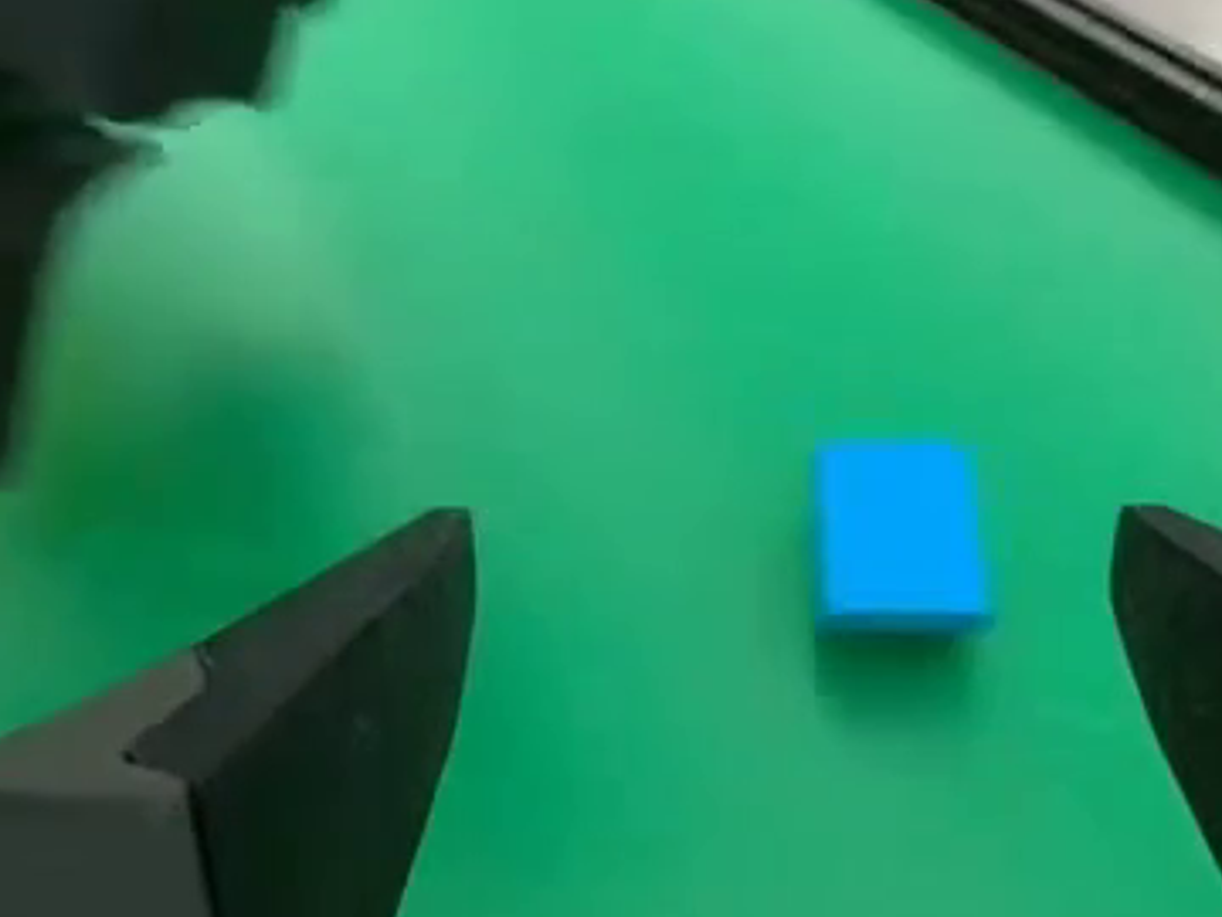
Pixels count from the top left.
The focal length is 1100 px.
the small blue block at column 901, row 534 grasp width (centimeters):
3
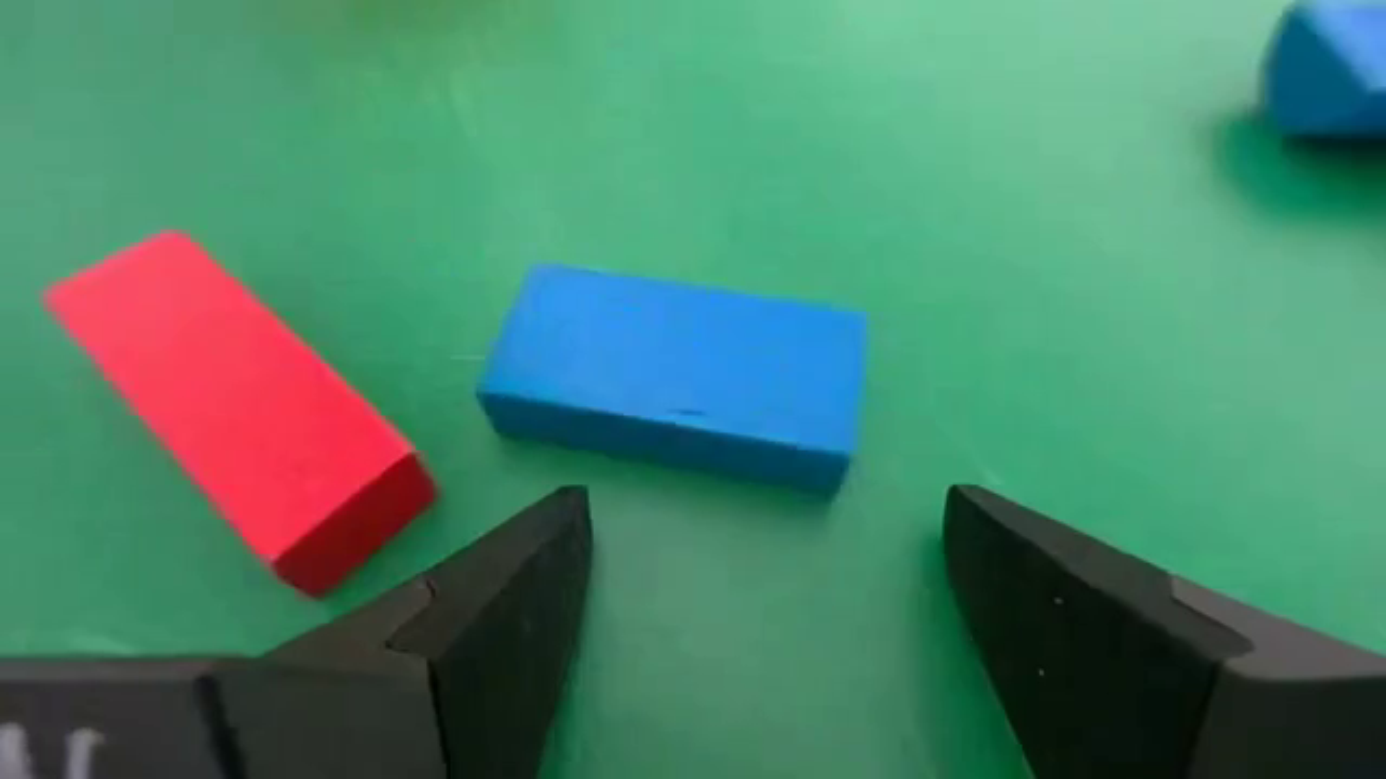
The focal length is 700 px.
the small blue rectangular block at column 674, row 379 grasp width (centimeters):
3
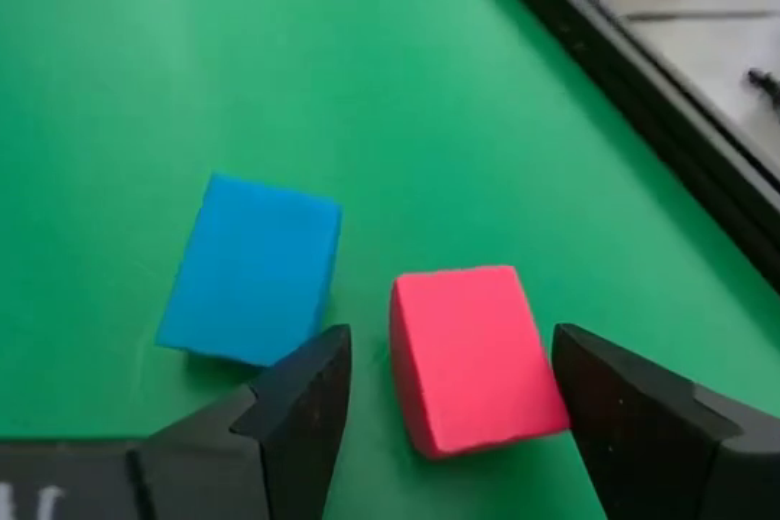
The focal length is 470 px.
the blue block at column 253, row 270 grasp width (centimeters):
3
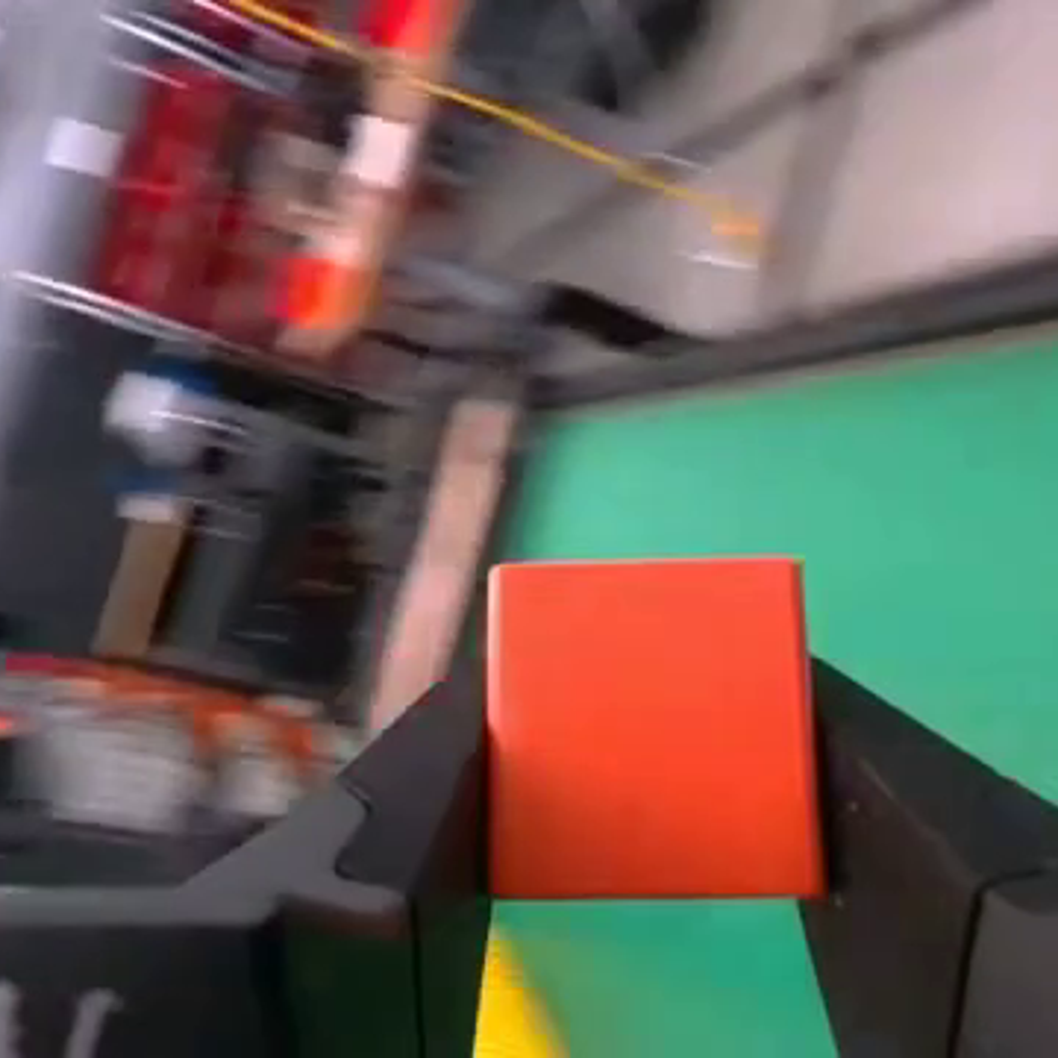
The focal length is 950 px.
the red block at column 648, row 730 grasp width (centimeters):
3
